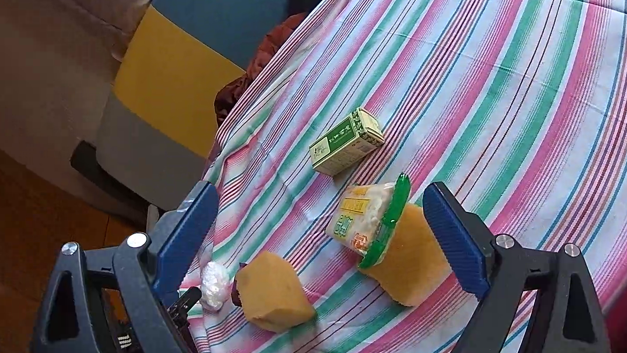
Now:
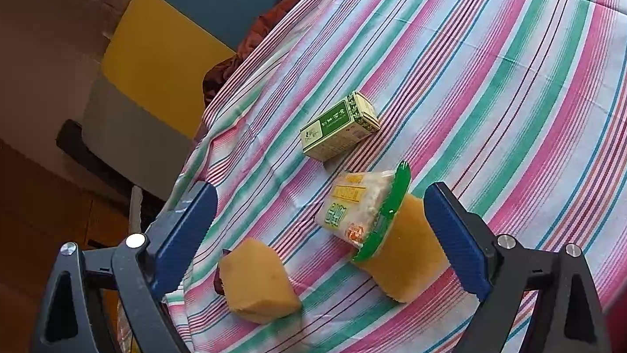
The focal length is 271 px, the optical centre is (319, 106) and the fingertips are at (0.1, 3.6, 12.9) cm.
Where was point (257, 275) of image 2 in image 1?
[272, 286]
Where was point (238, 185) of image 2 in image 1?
[252, 201]
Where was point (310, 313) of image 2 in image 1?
[323, 320]
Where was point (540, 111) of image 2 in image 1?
[536, 117]
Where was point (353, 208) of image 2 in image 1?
[358, 219]
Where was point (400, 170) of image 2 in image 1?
[400, 181]
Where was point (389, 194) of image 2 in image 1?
[390, 205]
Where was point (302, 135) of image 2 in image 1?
[311, 151]
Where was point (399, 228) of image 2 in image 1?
[401, 236]
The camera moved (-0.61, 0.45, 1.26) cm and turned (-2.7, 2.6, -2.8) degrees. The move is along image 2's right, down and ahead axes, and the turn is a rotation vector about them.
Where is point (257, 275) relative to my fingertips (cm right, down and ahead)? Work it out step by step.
Match in image 1: (272, 286)
Lens distortion: too large to triangulate
Depth ~ 18.8 cm
Right of the camera ~ -5.1 cm
Down from the camera ~ 13.9 cm
From the fingertips = (right, down, depth) - fingertips = (-5.1, 13.9, 18.8) - (0.1, 3.6, 12.9) = (-5.2, 10.3, 5.9) cm
Between the fingers? no
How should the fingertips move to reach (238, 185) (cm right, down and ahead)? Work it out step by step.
Match in image 1: (252, 201)
Lens distortion: small
With the camera's turn undone = (252, 201) rotated by (2.7, -2.6, 2.8) degrees = (236, 184)
Parallax in x = 236 - 238 = -2 px, too small to triangulate
Depth ~ 35.0 cm
Right of the camera ~ -11.2 cm
Down from the camera ~ 10.8 cm
From the fingertips = (right, down, depth) - fingertips = (-11.2, 10.8, 35.0) - (0.1, 3.6, 12.9) = (-11.3, 7.2, 22.1) cm
Between the fingers? no
